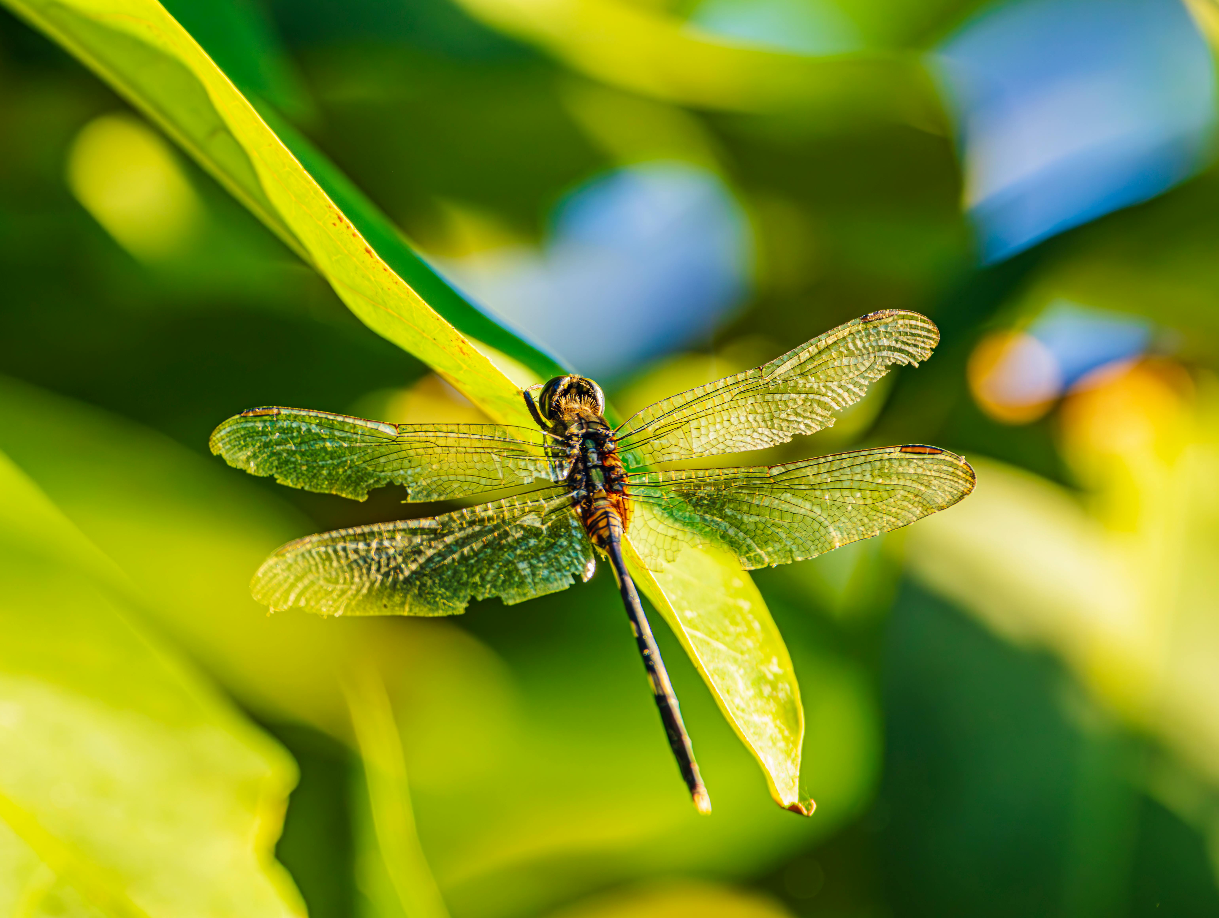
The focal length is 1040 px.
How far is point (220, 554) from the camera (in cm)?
10.0
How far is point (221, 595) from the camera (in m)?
0.100
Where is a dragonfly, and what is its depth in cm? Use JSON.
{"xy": [601, 493], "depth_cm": 9.7}
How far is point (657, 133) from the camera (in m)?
0.129
